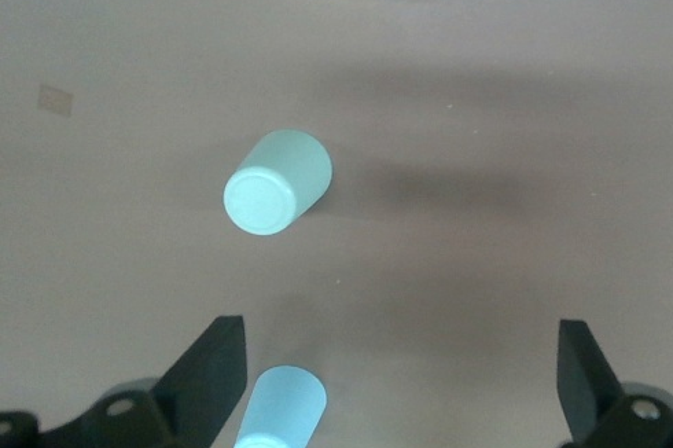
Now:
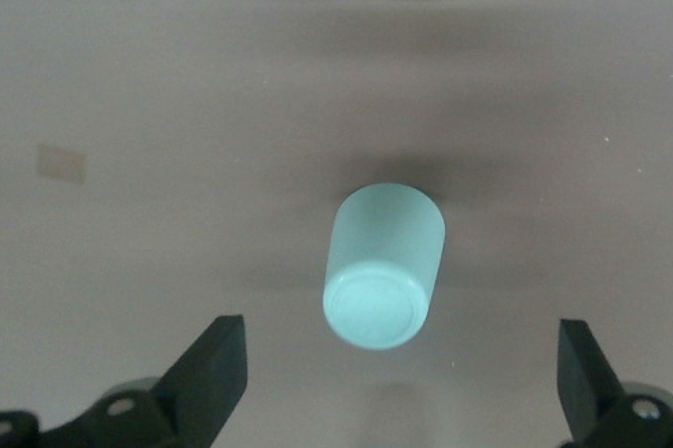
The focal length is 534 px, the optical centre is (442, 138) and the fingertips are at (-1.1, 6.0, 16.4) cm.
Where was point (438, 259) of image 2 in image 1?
[324, 188]
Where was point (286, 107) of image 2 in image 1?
[219, 67]
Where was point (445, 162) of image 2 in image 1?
[332, 118]
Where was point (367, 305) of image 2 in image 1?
[252, 199]
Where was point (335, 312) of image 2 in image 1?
[230, 202]
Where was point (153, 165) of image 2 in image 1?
[122, 104]
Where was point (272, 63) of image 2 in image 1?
[209, 35]
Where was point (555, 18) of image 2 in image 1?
[409, 15]
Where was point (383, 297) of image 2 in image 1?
[264, 195]
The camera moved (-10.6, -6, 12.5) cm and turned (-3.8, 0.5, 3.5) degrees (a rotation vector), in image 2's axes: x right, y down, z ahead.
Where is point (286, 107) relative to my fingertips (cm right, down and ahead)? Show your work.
Match in image 1: (219, 67)
Lens distortion: small
Corrected for the turn = (219, 67) rotated by (3.8, -0.5, -3.5) degrees = (206, 44)
Disparity in x = 206 - 286 = -80 px
Pixels from centre = 206 - 442 = -236 px
Depth = (focal length × move right - pixels from centre × move ahead) / disparity = (534 × (-10.6) - (-236) × 12.5) / (-80) = (-5660.4 - (-2950)) / (-80) = -2710.4 / (-80) = 33.9 cm
Right of the camera = (x - centre x) × depth / focal length = (286 - 442) × 33.9 / 534 = -9.9 cm
Down from the camera = (y - centre y) × depth / focal length = (107 - 138) × 33.9 / 534 = -2.0 cm
From the fingertips = (right, down, depth) - fingertips = (-9.9, -2.0, 33.9) - (-1.1, 6.0, 16.4) = (-8.8, -8.0, 17.5) cm
Between the fingers? no
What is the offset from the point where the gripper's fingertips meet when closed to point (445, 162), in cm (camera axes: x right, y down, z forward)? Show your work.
Match in image 1: (332, 118)
Lens distortion: small
Corrected for the turn = (332, 118) rotated by (3.8, -0.5, -3.5) degrees = (325, 89)
Disparity in x = 325 - 445 = -120 px
Pixels from centre = 325 - 442 = -117 px
Depth = (focal length × move right - pixels from centre × move ahead) / disparity = (534 × (-10.6) - (-117) × 12.5) / (-120) = (-5660.4 - (-1462.5)) / (-120) = -4197.9 / (-120) = 35.0 cm
Right of the camera = (x - centre x) × depth / focal length = (445 - 442) × 35.0 / 534 = 0.2 cm
Down from the camera = (y - centre y) × depth / focal length = (162 - 138) × 35.0 / 534 = 1.6 cm
From the fingertips = (right, down, depth) - fingertips = (0.2, 1.6, 35.0) - (-1.1, 6.0, 16.4) = (1.3, -4.4, 18.6) cm
Between the fingers? no
